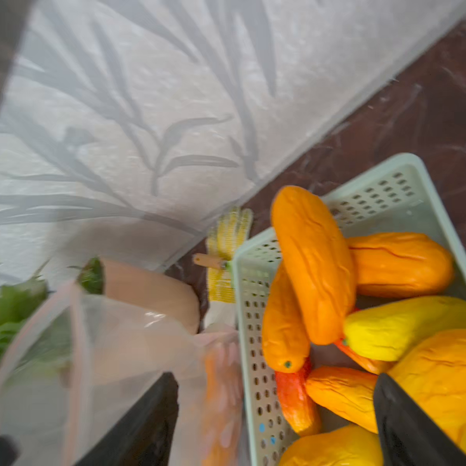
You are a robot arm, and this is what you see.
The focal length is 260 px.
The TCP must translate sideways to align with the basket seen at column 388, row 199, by 13.1 centimeters to the right.
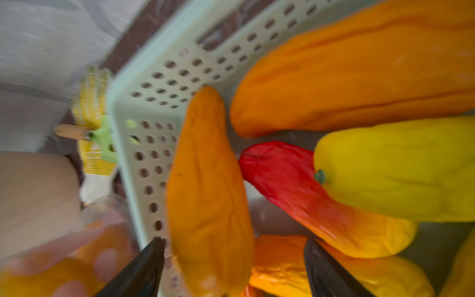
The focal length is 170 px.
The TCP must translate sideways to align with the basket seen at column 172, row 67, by 5.0 centimeters to the left.
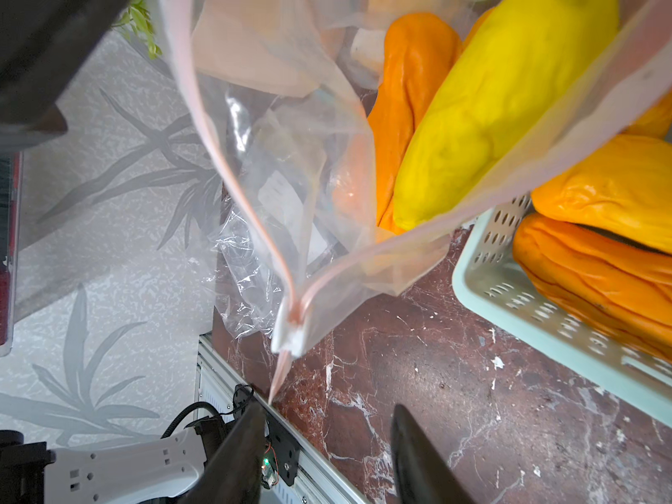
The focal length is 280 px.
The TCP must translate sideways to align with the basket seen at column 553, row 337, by 13.2 centimeters to the right.
